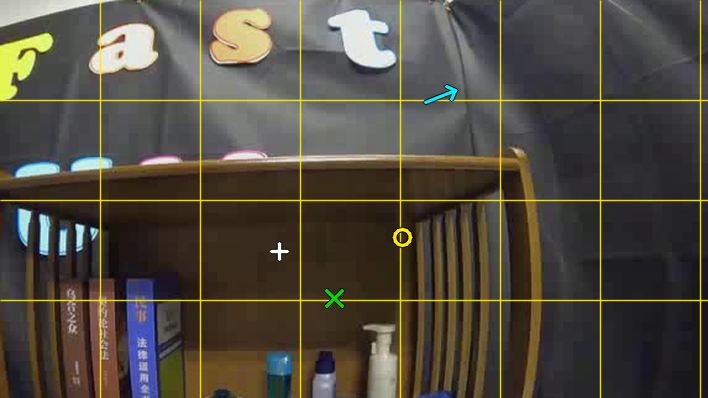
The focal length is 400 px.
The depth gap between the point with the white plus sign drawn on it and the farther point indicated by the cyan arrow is 0.524 meters.
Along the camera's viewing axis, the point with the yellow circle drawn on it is 0.709 meters out.
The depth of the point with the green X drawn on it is 0.666 meters.
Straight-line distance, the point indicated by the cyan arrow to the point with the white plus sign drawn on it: 0.847 meters.
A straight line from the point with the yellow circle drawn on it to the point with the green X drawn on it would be 0.169 meters long.
